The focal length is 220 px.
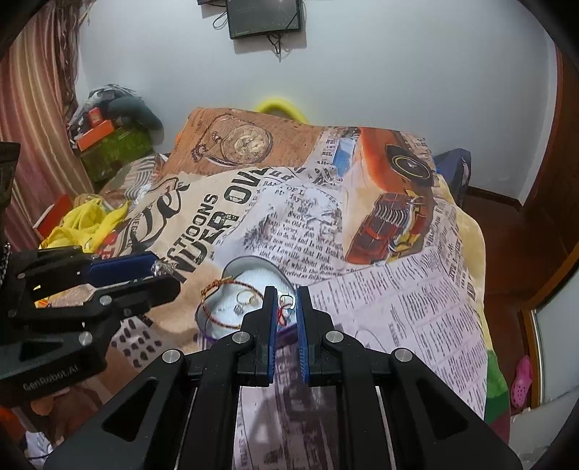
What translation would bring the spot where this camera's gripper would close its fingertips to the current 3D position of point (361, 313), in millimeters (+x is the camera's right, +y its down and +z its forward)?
(77, 38, 75)

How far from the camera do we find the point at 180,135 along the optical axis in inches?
23.20

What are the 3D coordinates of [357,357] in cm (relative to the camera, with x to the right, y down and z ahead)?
(2.6, 4.1, 6.7)

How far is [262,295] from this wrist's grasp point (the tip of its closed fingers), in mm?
89

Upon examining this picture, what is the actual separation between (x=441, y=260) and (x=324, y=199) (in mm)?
187

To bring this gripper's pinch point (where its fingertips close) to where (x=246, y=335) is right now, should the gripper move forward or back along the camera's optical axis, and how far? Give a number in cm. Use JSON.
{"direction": "back", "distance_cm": 5.1}

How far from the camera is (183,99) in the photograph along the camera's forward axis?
1.189 m

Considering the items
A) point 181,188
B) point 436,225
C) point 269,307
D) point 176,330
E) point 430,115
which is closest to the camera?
point 269,307

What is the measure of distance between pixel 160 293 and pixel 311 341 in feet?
0.290

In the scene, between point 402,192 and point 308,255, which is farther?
point 402,192

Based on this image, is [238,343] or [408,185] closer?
[238,343]

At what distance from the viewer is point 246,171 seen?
34.0 centimetres

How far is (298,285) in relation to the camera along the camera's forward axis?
24.2 cm

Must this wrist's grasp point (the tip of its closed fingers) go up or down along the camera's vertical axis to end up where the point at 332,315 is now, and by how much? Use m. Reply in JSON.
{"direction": "down", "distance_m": 0.040}

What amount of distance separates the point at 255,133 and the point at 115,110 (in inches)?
50.03

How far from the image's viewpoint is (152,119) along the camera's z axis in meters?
1.250

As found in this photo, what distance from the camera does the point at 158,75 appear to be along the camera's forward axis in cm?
104.9

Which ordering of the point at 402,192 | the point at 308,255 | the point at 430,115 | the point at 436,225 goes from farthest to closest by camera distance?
the point at 430,115 → the point at 402,192 → the point at 436,225 → the point at 308,255

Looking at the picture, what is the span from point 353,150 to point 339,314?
48.5cm

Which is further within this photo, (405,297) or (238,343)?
(405,297)

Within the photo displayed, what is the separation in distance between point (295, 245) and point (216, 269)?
0.100 meters

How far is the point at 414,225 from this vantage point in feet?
0.980

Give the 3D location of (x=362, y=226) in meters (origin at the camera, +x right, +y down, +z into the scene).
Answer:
(0.105, -0.017, 0.280)

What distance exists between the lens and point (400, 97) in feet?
3.121

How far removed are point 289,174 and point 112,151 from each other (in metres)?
1.451

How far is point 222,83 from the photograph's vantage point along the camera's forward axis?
1.092 metres

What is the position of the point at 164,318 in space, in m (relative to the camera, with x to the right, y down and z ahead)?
(-0.126, 0.085, 0.205)
